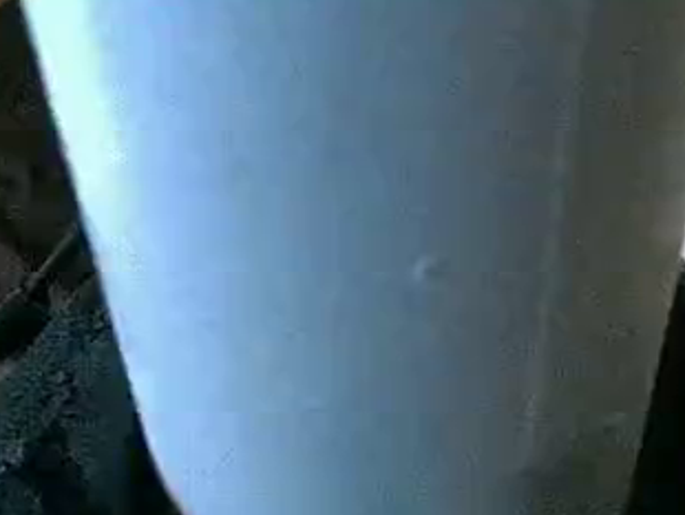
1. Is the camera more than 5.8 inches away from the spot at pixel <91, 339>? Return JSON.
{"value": false}
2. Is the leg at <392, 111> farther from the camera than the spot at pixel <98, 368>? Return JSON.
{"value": false}
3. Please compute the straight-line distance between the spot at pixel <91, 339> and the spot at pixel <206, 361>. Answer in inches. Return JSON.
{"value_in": 0.9}
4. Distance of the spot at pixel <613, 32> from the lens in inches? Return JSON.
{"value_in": 1.8}
